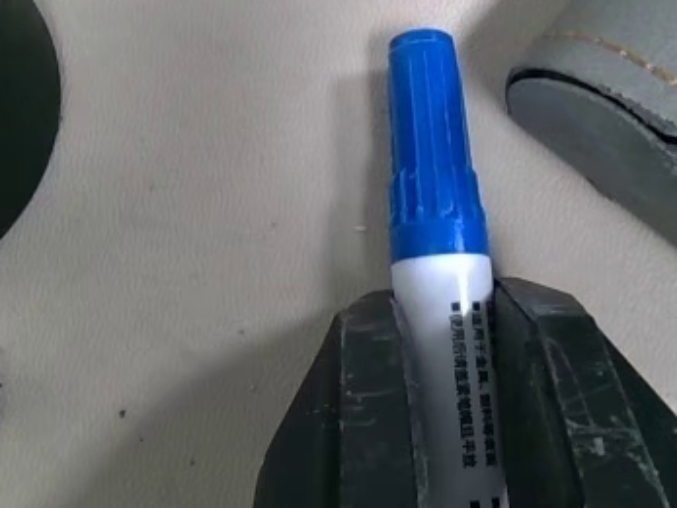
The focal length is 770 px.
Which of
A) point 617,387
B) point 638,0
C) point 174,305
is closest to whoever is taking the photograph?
point 617,387

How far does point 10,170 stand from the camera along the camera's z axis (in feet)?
0.36

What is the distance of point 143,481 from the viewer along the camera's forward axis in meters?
0.11

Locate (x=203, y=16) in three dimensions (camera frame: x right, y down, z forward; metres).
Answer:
(-0.021, -0.037, 0.120)

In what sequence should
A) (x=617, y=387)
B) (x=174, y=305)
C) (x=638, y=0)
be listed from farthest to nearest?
(x=174, y=305) > (x=638, y=0) > (x=617, y=387)

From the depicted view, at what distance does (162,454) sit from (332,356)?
1.55 inches

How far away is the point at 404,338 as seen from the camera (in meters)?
0.09

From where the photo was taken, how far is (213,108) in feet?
0.38

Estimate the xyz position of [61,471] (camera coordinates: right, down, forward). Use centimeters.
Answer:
(-3.9, 3.1, 11.0)

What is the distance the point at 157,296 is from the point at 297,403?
42 mm

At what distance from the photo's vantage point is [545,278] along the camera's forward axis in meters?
0.11

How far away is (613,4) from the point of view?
0.306 feet

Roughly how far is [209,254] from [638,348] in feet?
0.20

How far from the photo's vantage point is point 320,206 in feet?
0.37

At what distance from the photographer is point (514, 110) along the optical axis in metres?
0.11

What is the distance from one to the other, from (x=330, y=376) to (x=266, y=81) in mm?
54

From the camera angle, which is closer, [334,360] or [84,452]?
[334,360]

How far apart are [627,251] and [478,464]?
0.04 m

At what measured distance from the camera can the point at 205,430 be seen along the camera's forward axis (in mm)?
110

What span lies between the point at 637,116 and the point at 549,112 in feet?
0.05

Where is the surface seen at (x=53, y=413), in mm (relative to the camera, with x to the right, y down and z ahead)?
(-41, 23, 112)

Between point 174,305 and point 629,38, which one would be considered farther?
point 174,305
